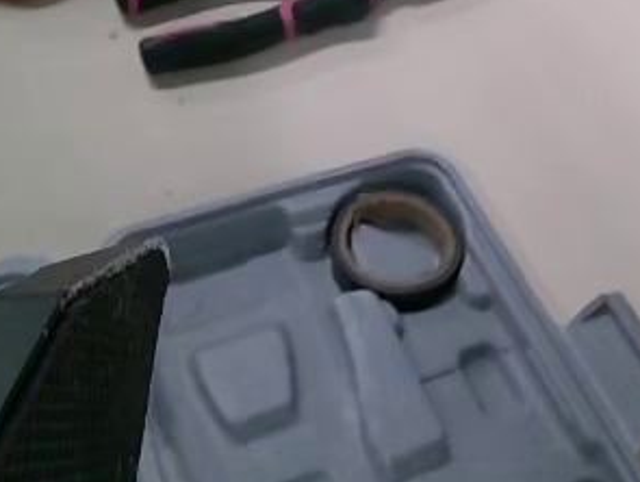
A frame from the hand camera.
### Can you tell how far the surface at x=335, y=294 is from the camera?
27.1 cm

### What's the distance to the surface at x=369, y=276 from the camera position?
26.9 cm

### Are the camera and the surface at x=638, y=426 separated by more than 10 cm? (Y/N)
Y

